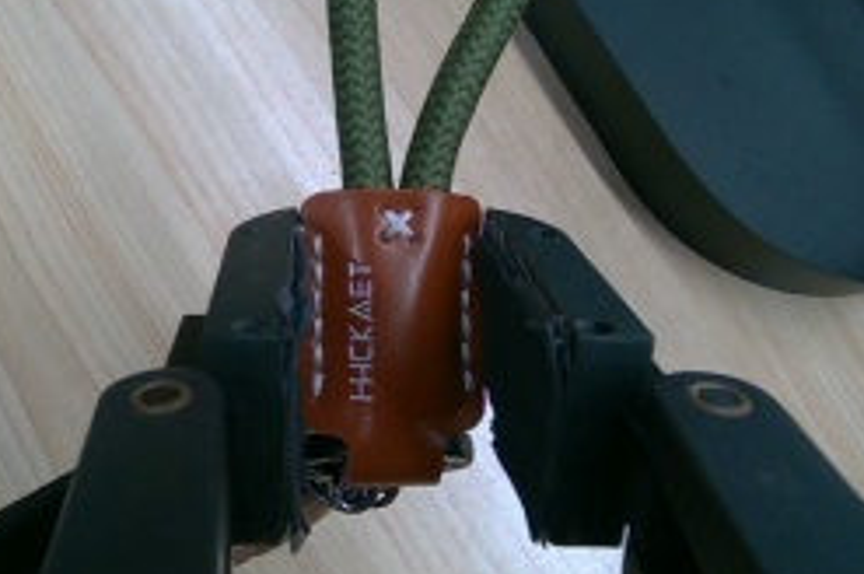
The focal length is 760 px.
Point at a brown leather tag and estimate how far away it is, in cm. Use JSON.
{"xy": [386, 358], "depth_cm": 9.2}
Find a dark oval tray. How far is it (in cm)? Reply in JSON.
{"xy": [799, 15], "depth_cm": 26.0}
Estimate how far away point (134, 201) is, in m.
0.223
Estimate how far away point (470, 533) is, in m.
0.214
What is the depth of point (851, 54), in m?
0.259
